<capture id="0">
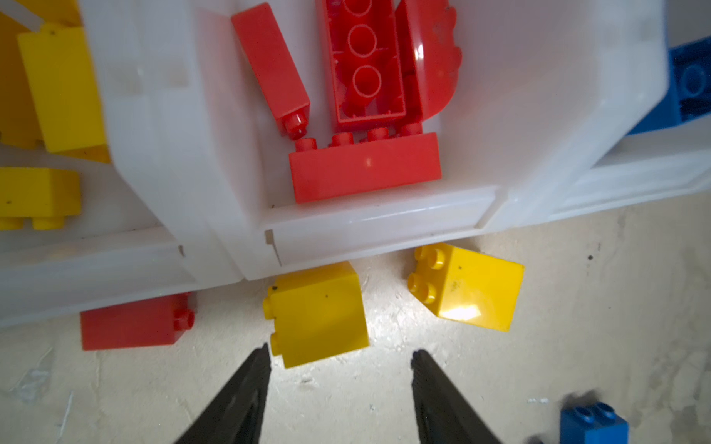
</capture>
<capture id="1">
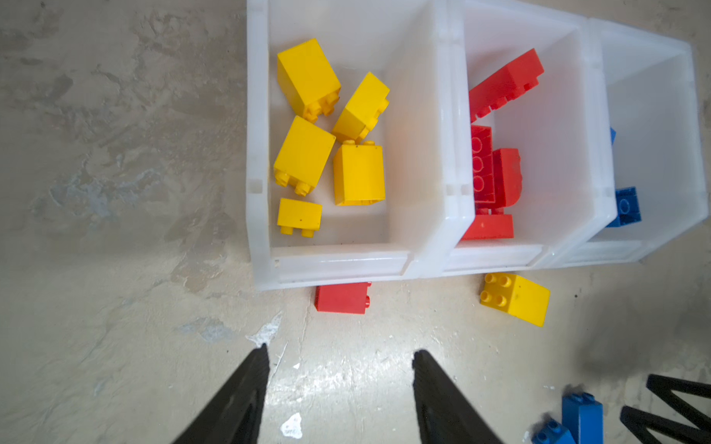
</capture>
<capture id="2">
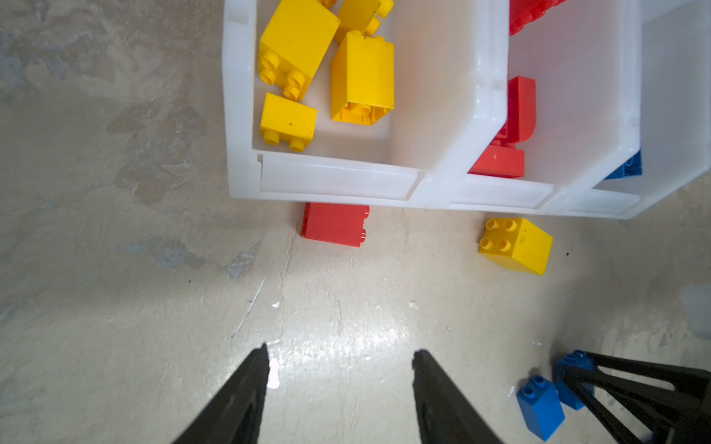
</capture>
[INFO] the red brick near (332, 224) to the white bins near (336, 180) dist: 3 cm
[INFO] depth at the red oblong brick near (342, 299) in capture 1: 20 cm
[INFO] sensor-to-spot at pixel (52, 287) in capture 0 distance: 8 cm
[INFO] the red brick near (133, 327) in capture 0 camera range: 11 cm
